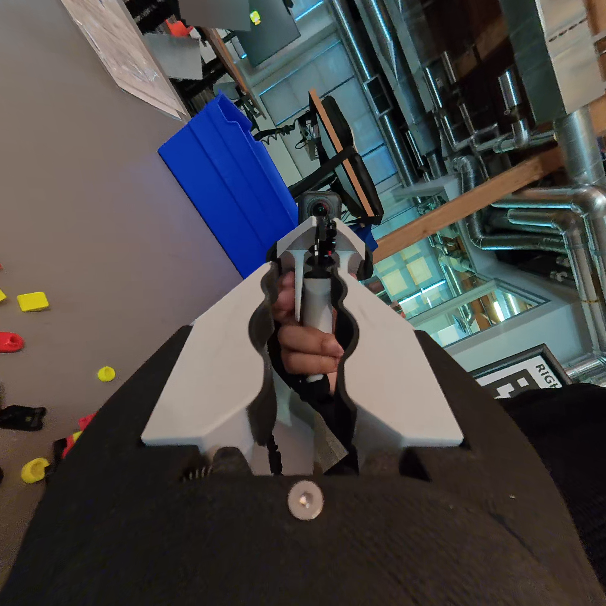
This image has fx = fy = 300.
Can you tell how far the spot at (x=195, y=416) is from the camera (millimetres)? 69
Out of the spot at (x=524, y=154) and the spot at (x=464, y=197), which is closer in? spot at (x=464, y=197)
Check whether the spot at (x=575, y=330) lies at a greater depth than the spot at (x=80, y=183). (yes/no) yes
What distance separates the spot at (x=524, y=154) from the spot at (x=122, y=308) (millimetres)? 4351
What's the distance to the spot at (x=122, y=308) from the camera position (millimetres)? 195
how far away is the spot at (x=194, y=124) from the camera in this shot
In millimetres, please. 338
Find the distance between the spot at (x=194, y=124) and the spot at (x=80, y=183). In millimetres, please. 175
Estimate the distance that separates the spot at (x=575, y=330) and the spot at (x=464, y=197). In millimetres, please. 1623
